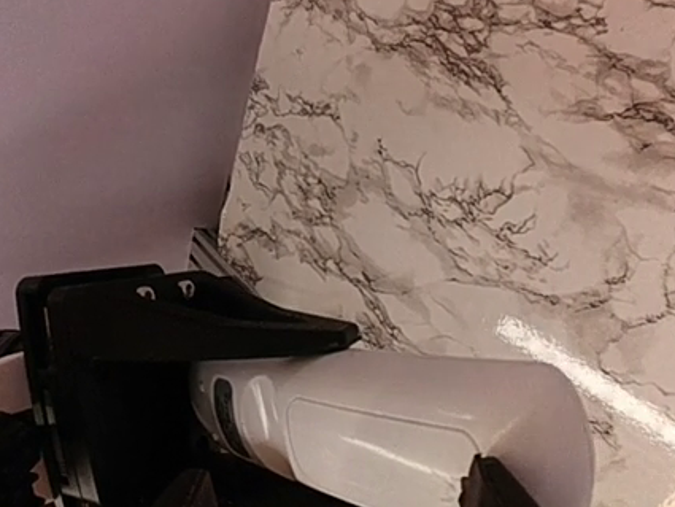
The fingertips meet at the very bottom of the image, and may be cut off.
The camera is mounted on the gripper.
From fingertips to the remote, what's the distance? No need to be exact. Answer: around 2 centimeters
